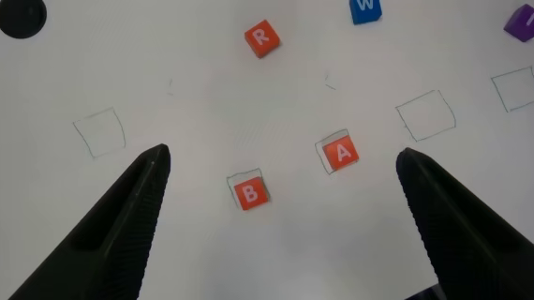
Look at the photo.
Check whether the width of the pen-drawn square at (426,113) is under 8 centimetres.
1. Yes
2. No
1
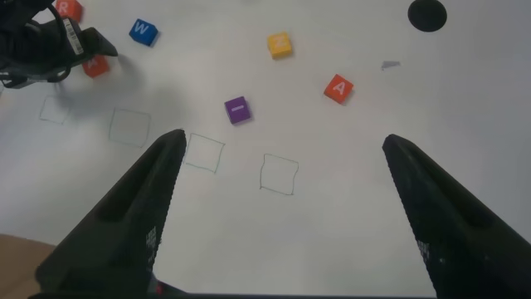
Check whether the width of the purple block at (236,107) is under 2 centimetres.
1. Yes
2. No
2
